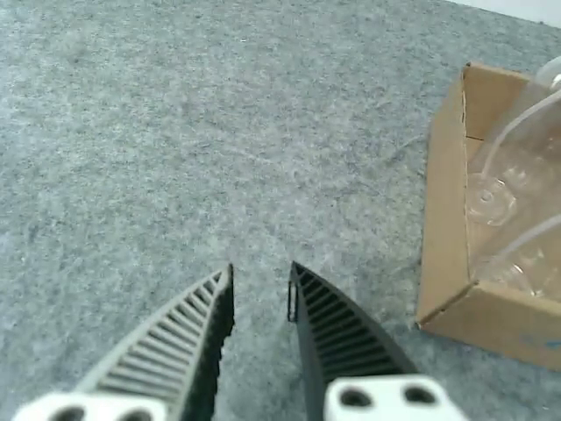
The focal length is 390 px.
[request] Depth estimate for the spot at pixel (244, 78), please. Measure in metres. Round it. Digits only.
[reply] 0.24
[request] So how far away from us is the spot at pixel (96, 279) in this picture? Measure in metres. Round it. Digits only.
[reply] 0.18
[request] Give an estimate of the distance between the spot at pixel (481, 24) and the spot at pixel (96, 279). Measure in metres. Round it. Digits only.
[reply] 0.33
[request] Is the spot at pixel (278, 374) more in the foreground than the spot at pixel (481, 24)? Answer yes or no.
[reply] yes
[request] At what distance from the camera does the spot at pixel (46, 287) appear? Measure in metres. Round it. Digits only.
[reply] 0.17
[request] Along the viewing direction, how far away is the spot at pixel (368, 110)? Measure in metres. Round it. Digits only.
[reply] 0.24
[request] What depth does the camera see the spot at pixel (277, 22) at? Measure in metres. Round it. Digits only.
[reply] 0.27
